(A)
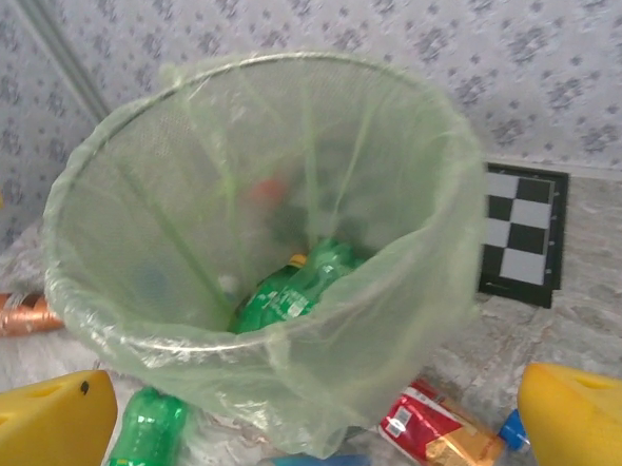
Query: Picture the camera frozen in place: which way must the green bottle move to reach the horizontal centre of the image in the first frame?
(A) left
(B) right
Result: B
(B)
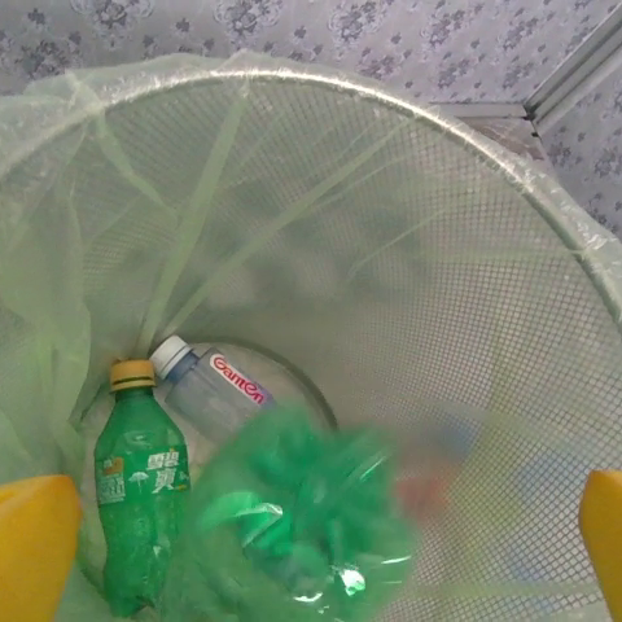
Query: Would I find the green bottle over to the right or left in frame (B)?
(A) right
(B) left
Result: B
